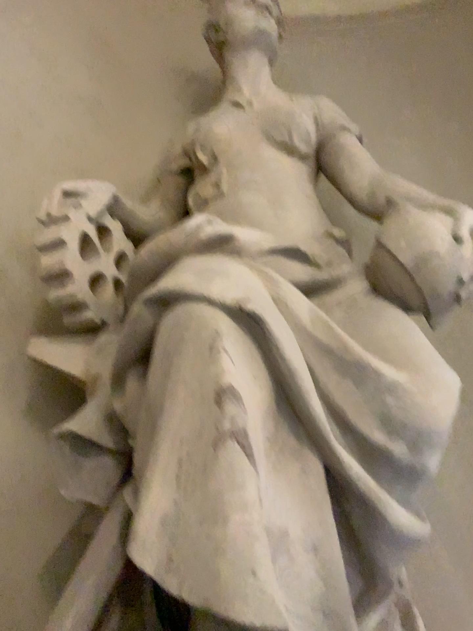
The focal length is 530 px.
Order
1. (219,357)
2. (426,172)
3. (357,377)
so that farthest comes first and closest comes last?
(426,172), (357,377), (219,357)

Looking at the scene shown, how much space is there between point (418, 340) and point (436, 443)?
27cm

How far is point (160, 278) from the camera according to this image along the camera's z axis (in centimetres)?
132

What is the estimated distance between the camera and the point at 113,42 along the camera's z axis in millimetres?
2949

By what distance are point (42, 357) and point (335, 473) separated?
1165 mm

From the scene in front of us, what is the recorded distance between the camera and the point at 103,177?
2654mm

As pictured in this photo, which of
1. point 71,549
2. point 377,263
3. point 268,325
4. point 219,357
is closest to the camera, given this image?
point 219,357

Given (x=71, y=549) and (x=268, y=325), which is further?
(x=71, y=549)

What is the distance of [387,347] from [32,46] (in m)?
2.35

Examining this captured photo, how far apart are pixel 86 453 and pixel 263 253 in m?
0.80

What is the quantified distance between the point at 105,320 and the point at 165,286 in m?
0.72

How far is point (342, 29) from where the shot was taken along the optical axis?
133 inches

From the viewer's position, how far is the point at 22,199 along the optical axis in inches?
93.7

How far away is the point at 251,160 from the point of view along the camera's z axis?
2.15 metres

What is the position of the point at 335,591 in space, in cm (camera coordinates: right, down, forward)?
(22, 61, 117)

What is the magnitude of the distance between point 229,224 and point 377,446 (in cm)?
100

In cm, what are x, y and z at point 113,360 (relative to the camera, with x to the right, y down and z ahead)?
(-33, 12, 140)

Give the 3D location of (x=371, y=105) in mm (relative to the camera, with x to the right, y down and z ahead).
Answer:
(796, -1230, 3125)

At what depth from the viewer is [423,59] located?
10.3 feet

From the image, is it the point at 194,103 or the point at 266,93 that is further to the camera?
the point at 194,103

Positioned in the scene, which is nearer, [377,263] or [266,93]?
[377,263]

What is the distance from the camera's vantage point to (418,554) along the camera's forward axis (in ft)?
7.28

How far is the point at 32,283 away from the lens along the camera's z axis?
2287 millimetres
